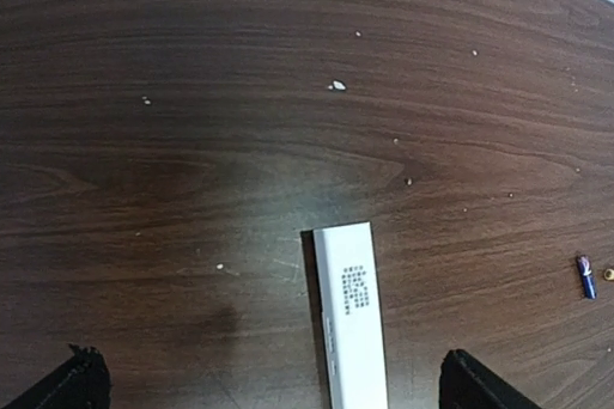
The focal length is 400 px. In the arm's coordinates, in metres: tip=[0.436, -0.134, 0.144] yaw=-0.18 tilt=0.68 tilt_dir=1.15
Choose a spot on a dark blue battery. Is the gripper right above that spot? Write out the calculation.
Dark blue battery: at (583, 262)
Where the gripper would land: (228, 313)
Error right in the image: about 0.310 m
Error up in the image: about 0.017 m
Image right, in the arm's axes = (cos(yaw), sin(yaw)) = (cos(-0.18), sin(-0.18)) = (0.984, -0.179)
Image up, in the arm's axes = (-sin(yaw), cos(yaw)) = (0.179, 0.984)
Move = error right * image right + error up * image up = 0.310 * (0.984, -0.179) + 0.017 * (0.179, 0.984) = (0.308, -0.039) m
New position = tip + move = (0.436, -0.134) + (0.308, -0.039) = (0.744, -0.173) m
Length of the move = sqrt(0.308^2 + (-0.039)^2) = 0.310 m
Lined up (within 0.02 m)? 0.310 >= 0.02, so no
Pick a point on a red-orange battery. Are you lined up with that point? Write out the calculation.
Red-orange battery: at (612, 274)
Where the gripper would land: (228, 313)
Error right in the image: about 0.364 m
Error up in the image: about 0.000 m
Image right, in the arm's axes = (cos(yaw), sin(yaw)) = (cos(-0.18), sin(-0.18)) = (0.984, -0.179)
Image up, in the arm's axes = (-sin(yaw), cos(yaw)) = (0.179, 0.984)
Move = error right * image right + error up * image up = 0.364 * (0.984, -0.179) + 0.000 * (0.179, 0.984) = (0.358, -0.065) m
New position = tip + move = (0.436, -0.134) + (0.358, -0.065) = (0.794, -0.199) m
Length of the move = sqrt(0.358^2 + (-0.065)^2) = 0.364 m
Lined up (within 0.02 m)? 0.364 >= 0.02, so no
